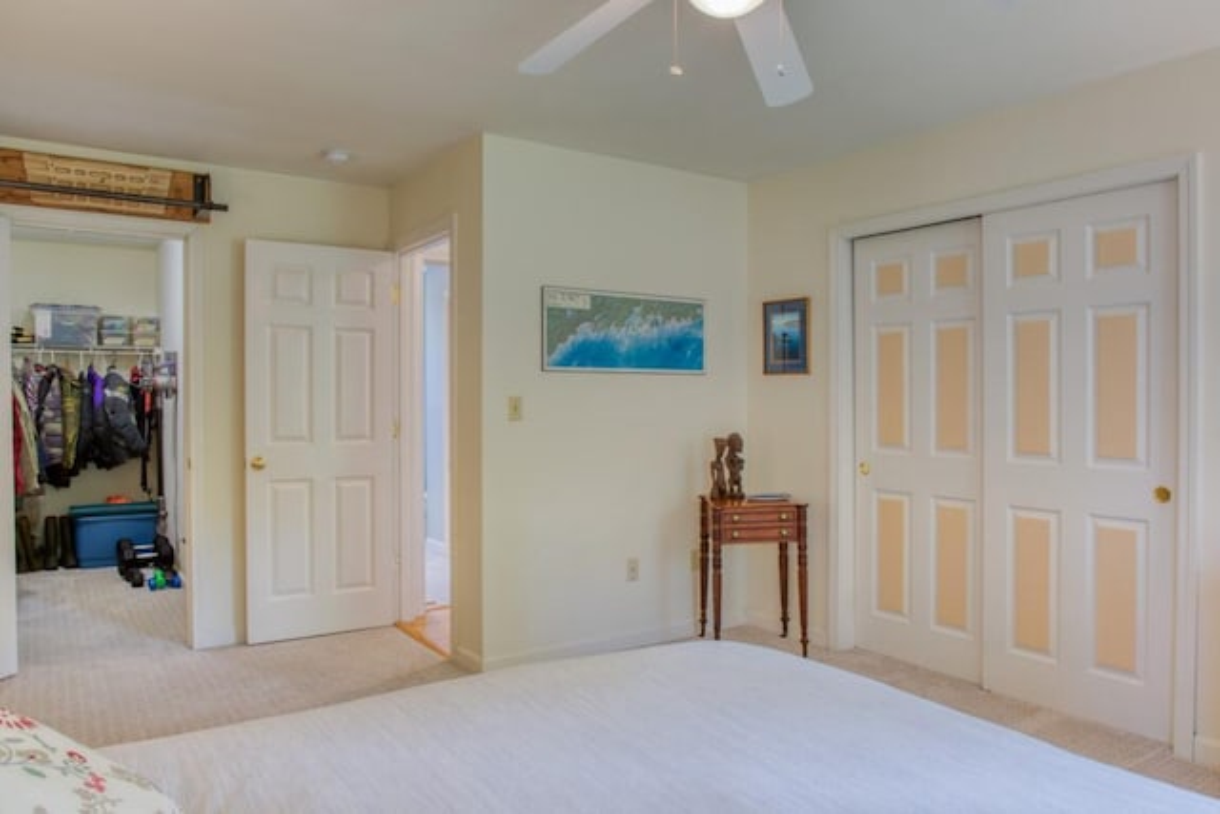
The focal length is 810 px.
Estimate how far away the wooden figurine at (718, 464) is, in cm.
384.6
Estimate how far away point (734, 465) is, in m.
3.85
